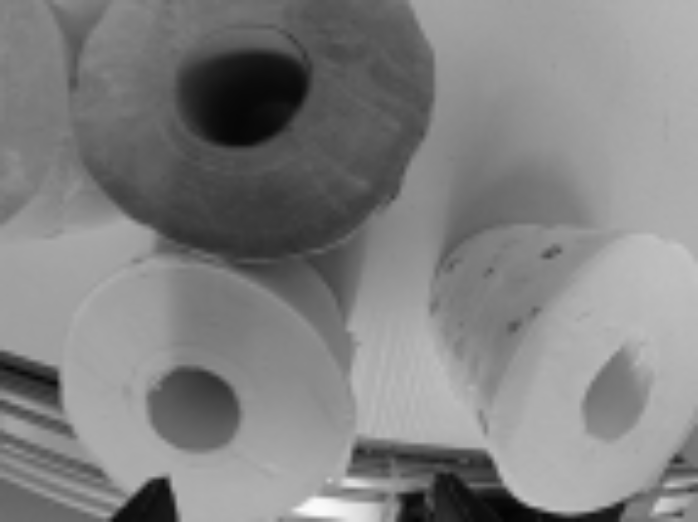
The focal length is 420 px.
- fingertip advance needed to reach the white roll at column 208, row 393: 5 centimetres
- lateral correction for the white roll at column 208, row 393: Left
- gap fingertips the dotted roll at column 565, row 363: 9 centimetres
